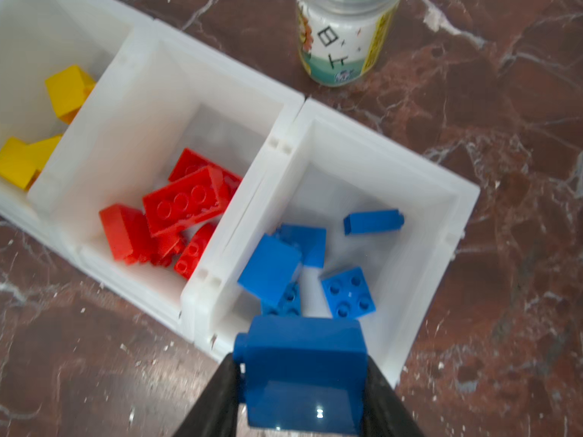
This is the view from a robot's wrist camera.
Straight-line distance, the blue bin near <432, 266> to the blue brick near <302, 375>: 0.107 m.
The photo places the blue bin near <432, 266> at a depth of 0.149 m.
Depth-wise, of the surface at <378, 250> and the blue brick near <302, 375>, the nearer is the blue brick near <302, 375>.
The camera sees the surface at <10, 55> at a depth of 0.207 m.
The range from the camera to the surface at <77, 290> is 0.238 m.
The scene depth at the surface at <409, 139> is 0.240 m.
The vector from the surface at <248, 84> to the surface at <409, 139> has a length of 0.157 m.
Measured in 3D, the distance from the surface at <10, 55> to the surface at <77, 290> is 0.188 m.
